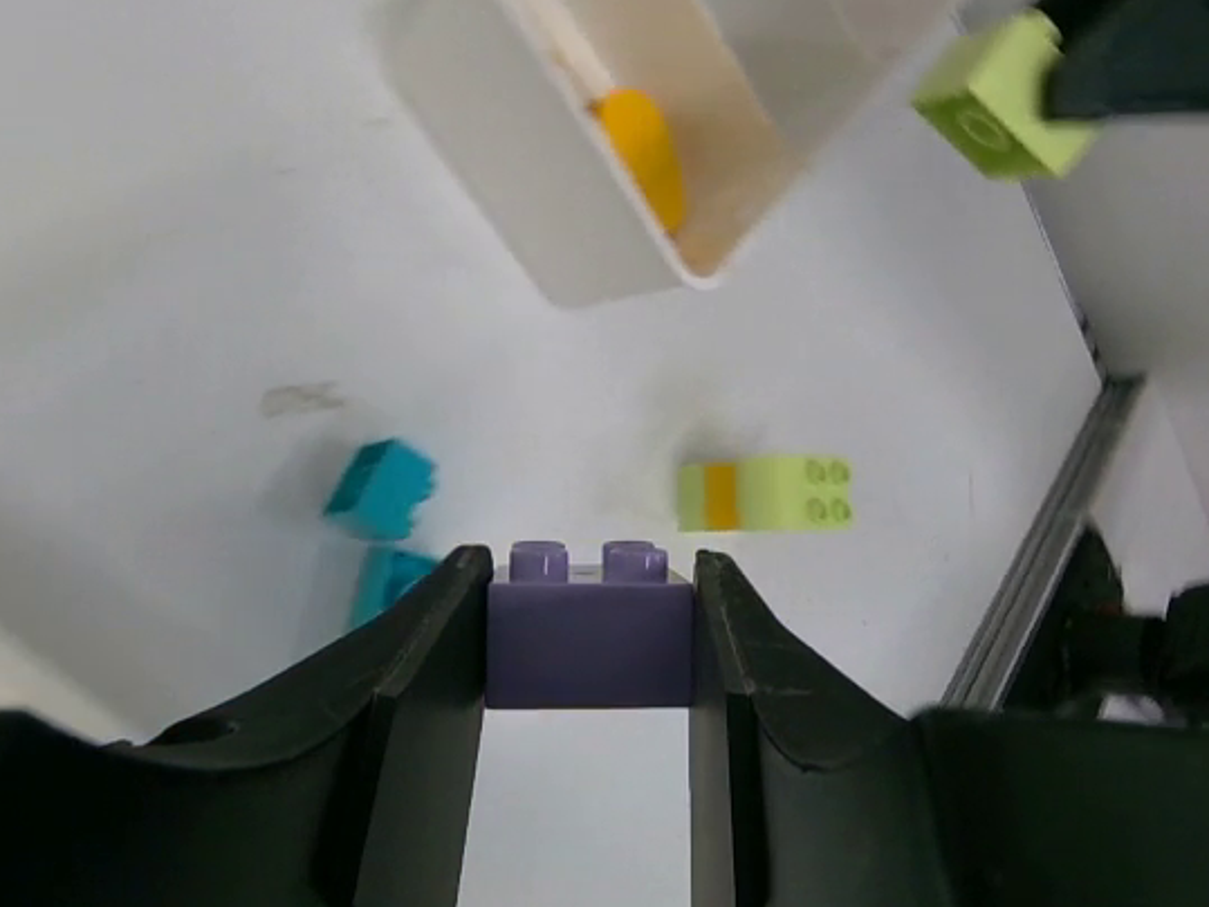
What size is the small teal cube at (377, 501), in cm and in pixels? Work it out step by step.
Actual size ~ 3.6 cm
Endpoints: (359, 536), (408, 445)
Size in pixels = sqrt((408 - 359)**2 + (536 - 445)**2) = 103 px
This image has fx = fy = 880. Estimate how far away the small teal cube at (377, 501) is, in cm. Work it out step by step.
Distance = focal length * actual size / size in pixels = 880 * 3.6 / 103 = 30.8 cm
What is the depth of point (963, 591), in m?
0.58
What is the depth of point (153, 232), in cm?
28.9
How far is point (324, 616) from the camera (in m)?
0.32
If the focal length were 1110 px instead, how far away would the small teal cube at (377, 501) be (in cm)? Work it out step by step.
Distance = focal length * actual size / size in pixels = 1110 * 3.6 / 103 = 38.8 cm
